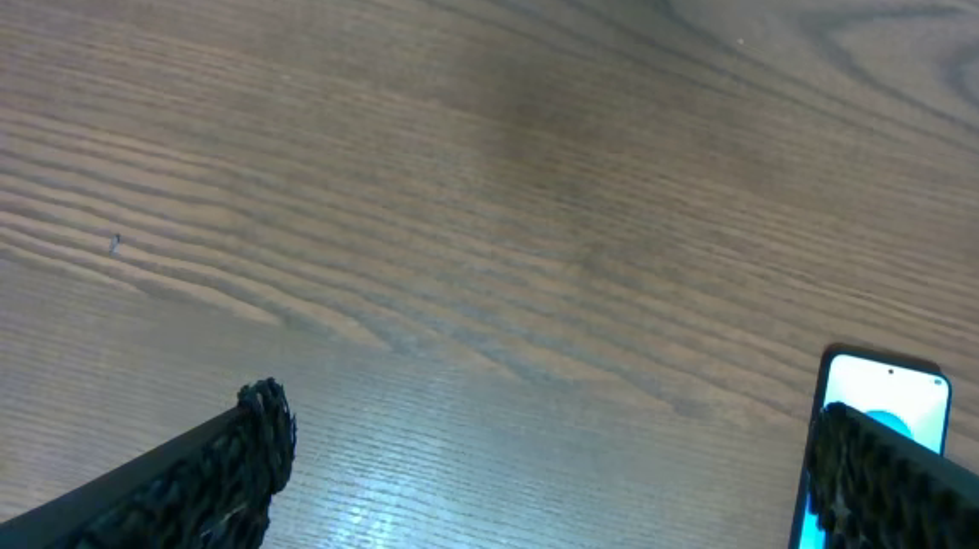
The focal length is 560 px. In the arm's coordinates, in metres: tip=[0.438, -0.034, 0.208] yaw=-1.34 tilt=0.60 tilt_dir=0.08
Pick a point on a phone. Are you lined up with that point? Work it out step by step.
Phone: at (892, 386)
Where the gripper would land if lowered straight down: (508, 356)
Gap right in the picture ≈ 0.221 m
Gap up in the picture ≈ -0.016 m
Picture right, in the arm's axes = (cos(yaw), sin(yaw)) = (cos(-1.34), sin(-1.34)) = (0.229, -0.973)
Picture up, in the arm's axes = (-sin(yaw), cos(yaw)) = (0.973, 0.229)
Move = gap right * picture right + gap up * picture up = 0.221 * (0.229, -0.973) + (-0.016) * (0.973, 0.229) = (0.035, -0.219) m
New position = tip + move = (0.438, -0.034) + (0.035, -0.219) = (0.473, -0.253) m
Length of the move = sqrt(0.035^2 + (-0.219)^2) = 0.222 m
Lined up (within 0.02 m)? 0.222 >= 0.02, so no
